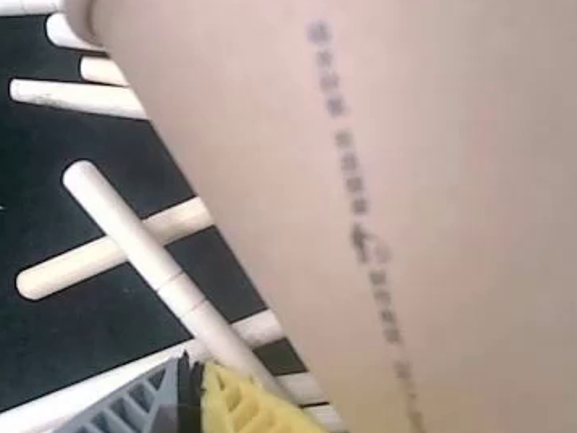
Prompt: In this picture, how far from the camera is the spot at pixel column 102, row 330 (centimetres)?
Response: Somewhere near 13.5 centimetres.

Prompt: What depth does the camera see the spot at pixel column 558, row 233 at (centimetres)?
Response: I'd estimate 8.0 centimetres.

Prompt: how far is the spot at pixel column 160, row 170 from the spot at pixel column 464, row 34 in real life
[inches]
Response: Roughly 3.1 inches in a straight line.

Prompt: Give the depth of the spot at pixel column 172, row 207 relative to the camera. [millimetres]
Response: Looks like 139 millimetres.

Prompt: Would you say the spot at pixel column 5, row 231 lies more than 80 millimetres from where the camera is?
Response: Yes.

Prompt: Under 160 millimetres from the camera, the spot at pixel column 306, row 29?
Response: Yes.

